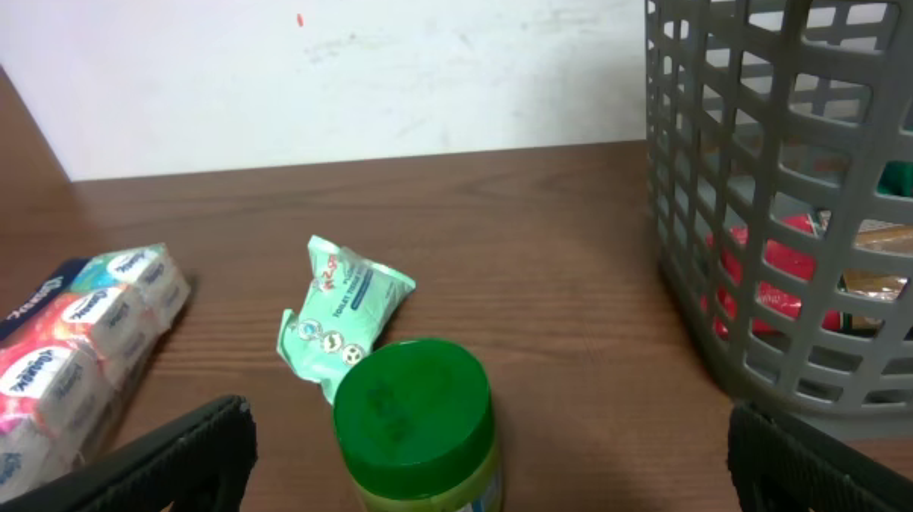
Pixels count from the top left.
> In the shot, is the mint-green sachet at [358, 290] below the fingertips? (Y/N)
N.
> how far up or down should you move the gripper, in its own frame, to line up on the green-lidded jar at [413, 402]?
The TCP, moving up or down in gripper coordinates to center on the green-lidded jar at [413, 402], needs to go 74 mm down.
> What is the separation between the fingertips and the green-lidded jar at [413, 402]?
116 mm from the fingertips.
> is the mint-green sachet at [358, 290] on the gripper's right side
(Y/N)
N.
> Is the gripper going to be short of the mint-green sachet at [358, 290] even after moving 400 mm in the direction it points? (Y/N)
N.
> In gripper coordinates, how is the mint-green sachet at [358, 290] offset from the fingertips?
Shift 88 mm left, 100 mm down and 220 mm forward.
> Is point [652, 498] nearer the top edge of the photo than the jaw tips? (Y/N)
N.
